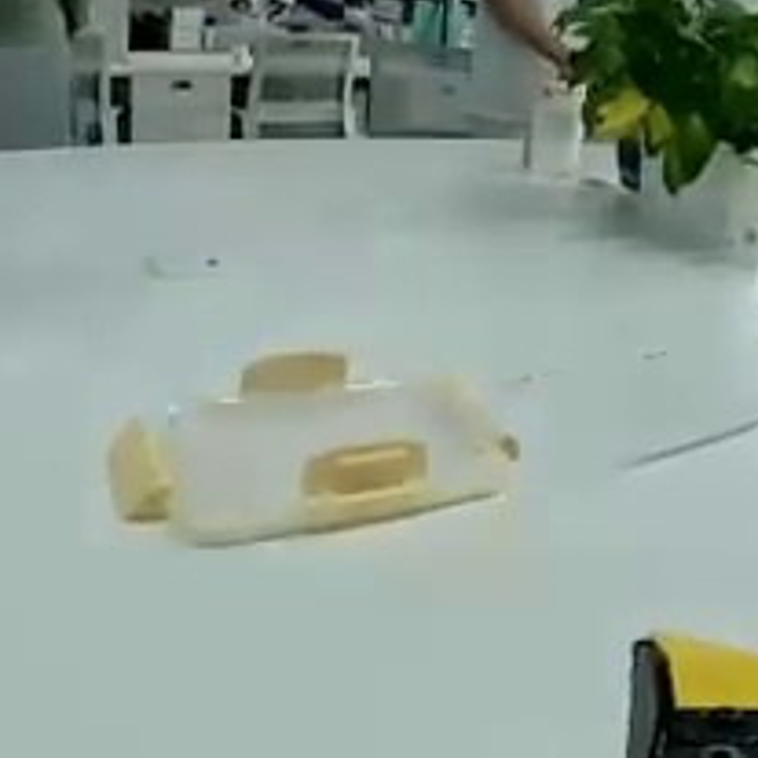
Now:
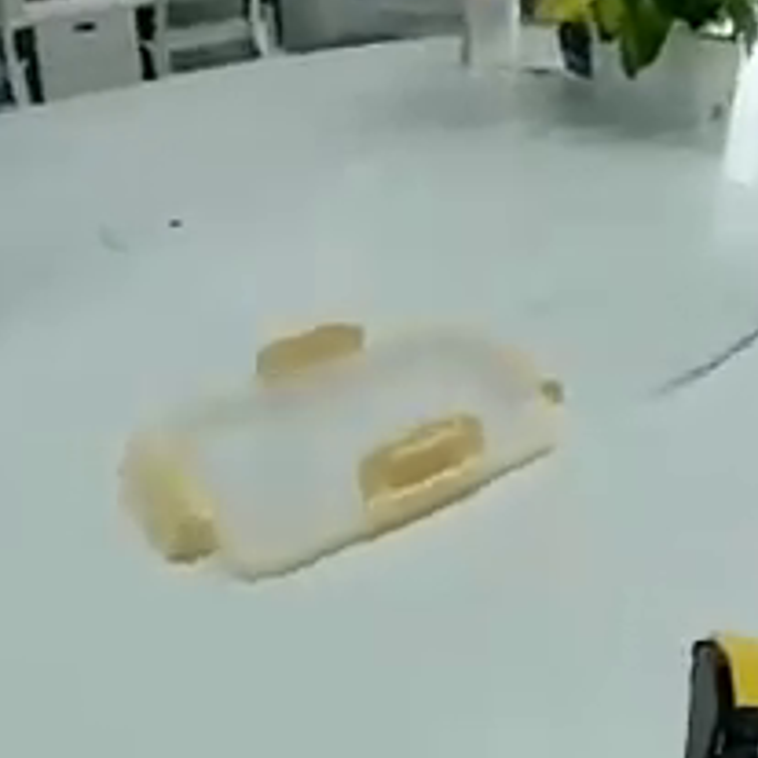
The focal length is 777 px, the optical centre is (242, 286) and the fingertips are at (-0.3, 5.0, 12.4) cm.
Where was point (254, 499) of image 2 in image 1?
[208, 478]
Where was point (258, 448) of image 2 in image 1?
[220, 435]
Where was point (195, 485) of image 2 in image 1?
[161, 458]
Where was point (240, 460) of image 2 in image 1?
[202, 443]
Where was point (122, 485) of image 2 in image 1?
[106, 460]
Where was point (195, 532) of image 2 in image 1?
[156, 500]
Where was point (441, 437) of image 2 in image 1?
[386, 455]
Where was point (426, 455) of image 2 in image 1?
[370, 468]
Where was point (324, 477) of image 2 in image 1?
[276, 472]
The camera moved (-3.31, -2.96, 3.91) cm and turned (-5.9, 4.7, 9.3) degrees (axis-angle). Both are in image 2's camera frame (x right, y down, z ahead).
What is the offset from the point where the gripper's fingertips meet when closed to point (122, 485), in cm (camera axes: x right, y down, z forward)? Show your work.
Match in image 1: (106, 460)
Lens distortion: small
With the camera's turn undone = (106, 460) rotated by (5.9, -4.7, -9.3) degrees = (66, 405)
Shift in y = 405 − 485 = -80 px
Pixels from centre = 405 − 286 = 119 px
Depth = (focal length × move down − pixels from centre × move ahead) ÷ shift = (777 × (-2.96) − 119 × 3.91) ÷ (-80) = (-2299.92 − 465.29) ÷ (-80) = -2765.21 ÷ (-80) = 34.6 cm
Right of the camera ≈ -5.5 cm
Down from the camera ≈ 9.1 cm
Offset = (right, down, depth) − fingertips = (-5.5, 9.1, 34.6) − (-0.3, 5.0, 12.4) = (-5.2, 4.1, 22.2) cm
If I closed now, would that point be between the fingertips? no
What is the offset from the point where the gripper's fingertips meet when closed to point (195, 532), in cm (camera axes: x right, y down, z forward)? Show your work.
Match in image 1: (156, 500)
Lens distortion: small
With the camera's turn undone = (156, 500) rotated by (5.9, -4.7, -9.3) degrees = (123, 434)
Shift in y = 434 − 532 = -98 px
Pixels from centre = 434 − 286 = 148 px
Depth = (focal length × move down − pixels from centre × move ahead) ÷ shift = (777 × (-2.96) − 148 × 3.91) ÷ (-98) = (-2299.92 − 578.68) ÷ (-98) = -2878.6 ÷ (-98) = 29.4 cm
Right of the camera ≈ -1.8 cm
Down from the camera ≈ 9.7 cm
Offset = (right, down, depth) − fingertips = (-1.8, 9.7, 29.4) − (-0.3, 5.0, 12.4) = (-1.5, 4.7, 17.0) cm
If I closed now, would that point be between the fingertips? no
